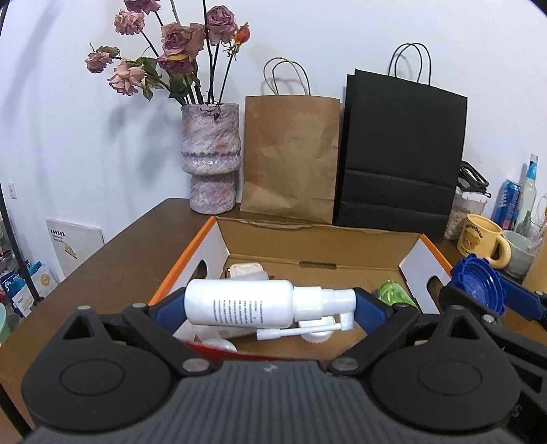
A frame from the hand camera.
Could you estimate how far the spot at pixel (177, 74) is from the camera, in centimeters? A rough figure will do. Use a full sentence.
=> From where the picture was taken, the spot at pixel (177, 74) is about 43 centimeters away.
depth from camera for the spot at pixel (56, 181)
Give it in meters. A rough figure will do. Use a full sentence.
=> The spot at pixel (56, 181) has a depth from the camera of 0.74 meters.
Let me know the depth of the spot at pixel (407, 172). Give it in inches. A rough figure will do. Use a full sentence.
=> Seen from the camera, the spot at pixel (407, 172) lies at a depth of 18 inches.
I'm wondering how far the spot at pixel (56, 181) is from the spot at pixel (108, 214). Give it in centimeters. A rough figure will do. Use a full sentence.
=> distance from the spot at pixel (108, 214) to the spot at pixel (56, 181) is roughly 33 centimeters
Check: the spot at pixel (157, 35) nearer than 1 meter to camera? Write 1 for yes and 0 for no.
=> 1
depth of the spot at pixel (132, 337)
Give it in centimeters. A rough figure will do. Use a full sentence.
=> The spot at pixel (132, 337) appears at a camera distance of 8 centimeters.
